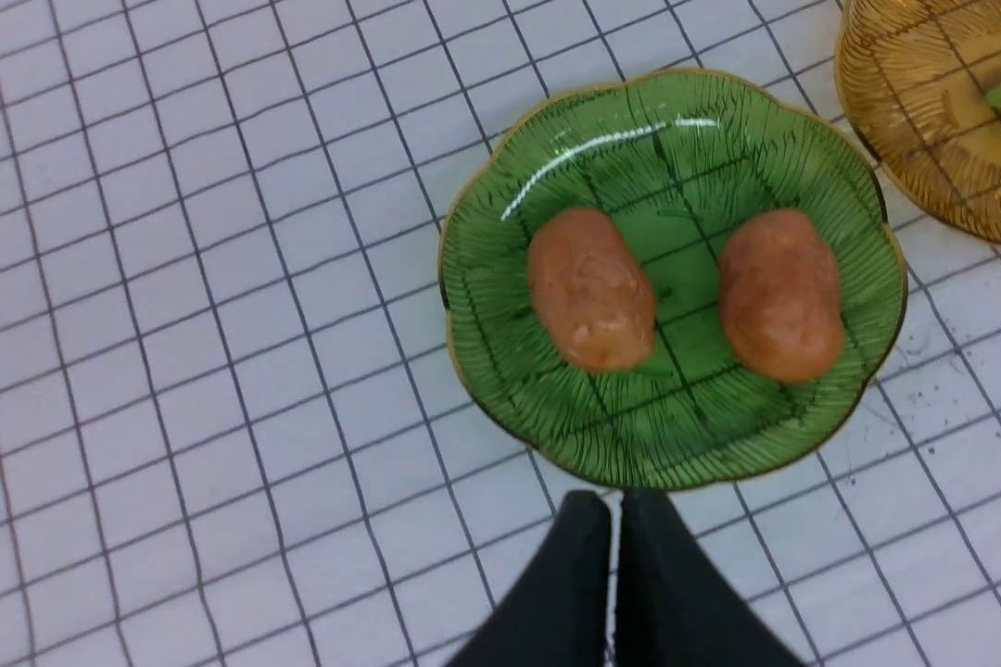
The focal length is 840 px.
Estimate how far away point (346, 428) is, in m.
0.469
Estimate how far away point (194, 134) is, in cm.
53.0
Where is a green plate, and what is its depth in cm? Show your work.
Location: (481, 213)
Edges: (448, 332), (892, 232)
Size in the image = √((892 - 448)² + (332 - 232)²) = 455 px
True size ≈ 24.3 cm
Distance from the camera = focal length × true size / size in the image = 840 × 24.3 / 455 = 44.9 cm
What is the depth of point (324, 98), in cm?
52.9
